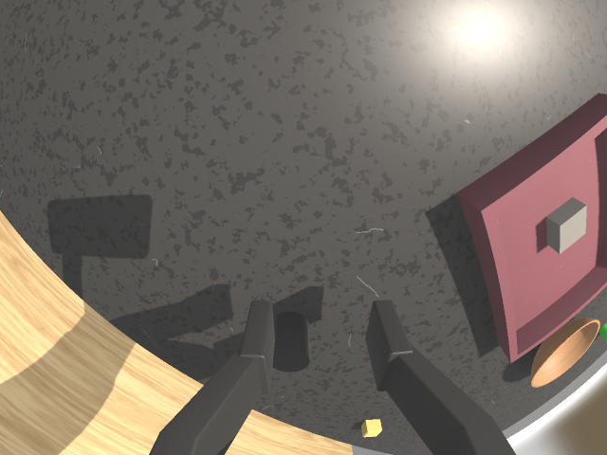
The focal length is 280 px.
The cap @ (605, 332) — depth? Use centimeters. Maybe 21.2 centimeters.
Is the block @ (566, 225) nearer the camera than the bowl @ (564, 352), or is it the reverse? The block is nearer the lens.
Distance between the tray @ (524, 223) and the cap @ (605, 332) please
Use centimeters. Looks like 34.2 centimeters.
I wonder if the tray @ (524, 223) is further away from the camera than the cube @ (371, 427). No
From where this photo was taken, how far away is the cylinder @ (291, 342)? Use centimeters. I'd say 14.8 centimeters.
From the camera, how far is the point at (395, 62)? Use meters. 0.109 meters.
